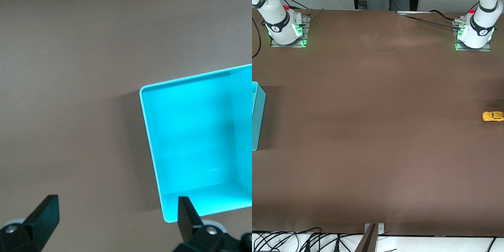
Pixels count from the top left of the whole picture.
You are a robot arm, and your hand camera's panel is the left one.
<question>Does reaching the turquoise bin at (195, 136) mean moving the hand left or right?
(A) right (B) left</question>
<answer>A</answer>
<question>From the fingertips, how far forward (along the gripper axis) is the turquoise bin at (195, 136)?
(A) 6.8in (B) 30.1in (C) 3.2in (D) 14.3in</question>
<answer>D</answer>
